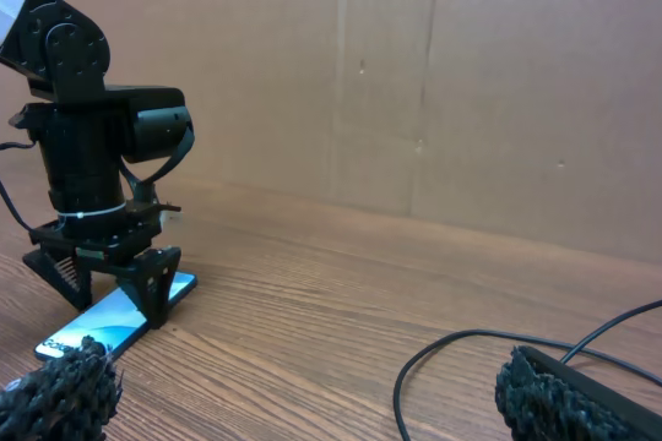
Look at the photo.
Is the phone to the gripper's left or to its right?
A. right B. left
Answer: B
